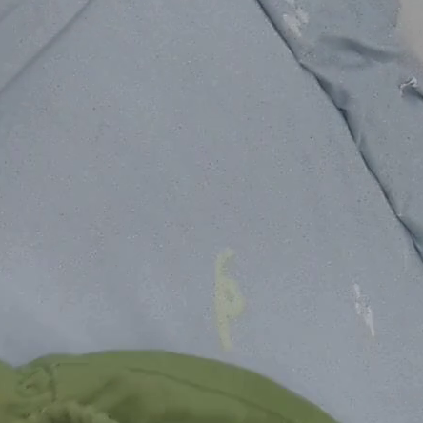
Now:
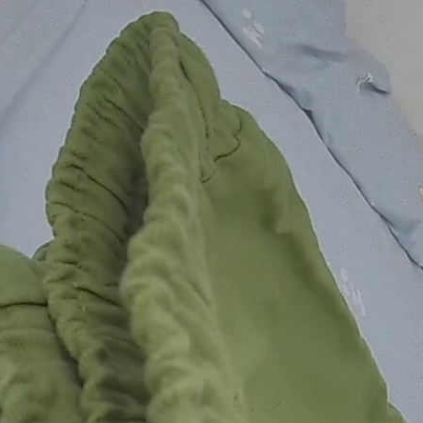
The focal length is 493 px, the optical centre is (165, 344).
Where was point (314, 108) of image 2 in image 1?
[351, 109]
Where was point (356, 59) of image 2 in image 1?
[403, 61]
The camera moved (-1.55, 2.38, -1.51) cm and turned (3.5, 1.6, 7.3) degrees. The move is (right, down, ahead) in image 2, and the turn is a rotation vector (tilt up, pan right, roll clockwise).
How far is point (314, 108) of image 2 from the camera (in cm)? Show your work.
Match in image 1: (351, 109)
Lens distortion: too large to triangulate
Depth ~ 50.2 cm
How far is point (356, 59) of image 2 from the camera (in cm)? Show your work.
Match in image 1: (403, 61)
Lens distortion: too large to triangulate
Depth ~ 57.6 cm
